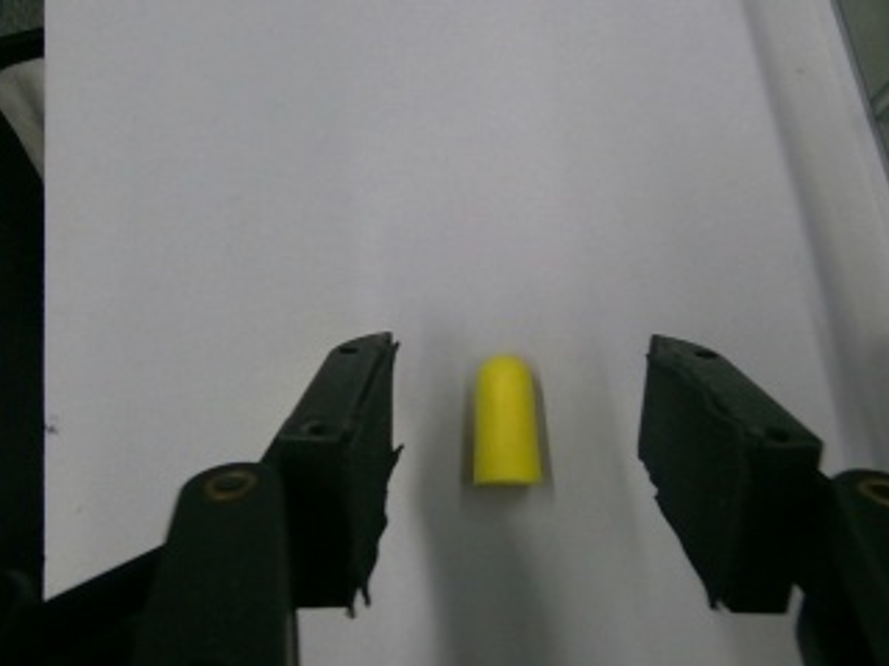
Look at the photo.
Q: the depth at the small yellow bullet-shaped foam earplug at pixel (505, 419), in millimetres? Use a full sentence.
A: In camera coordinates, the small yellow bullet-shaped foam earplug at pixel (505, 419) has a depth of 114 mm.
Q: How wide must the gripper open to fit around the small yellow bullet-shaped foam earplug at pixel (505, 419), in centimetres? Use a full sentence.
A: To fit around the small yellow bullet-shaped foam earplug at pixel (505, 419), the fingers should spread 1.1 cm.
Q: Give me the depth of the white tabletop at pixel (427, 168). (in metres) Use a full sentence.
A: In camera coordinates, the white tabletop at pixel (427, 168) has a depth of 0.135 m.
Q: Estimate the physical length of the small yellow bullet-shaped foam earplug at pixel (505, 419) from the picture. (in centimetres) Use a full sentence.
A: The physical length of the small yellow bullet-shaped foam earplug at pixel (505, 419) comes to roughly 2.4 cm.
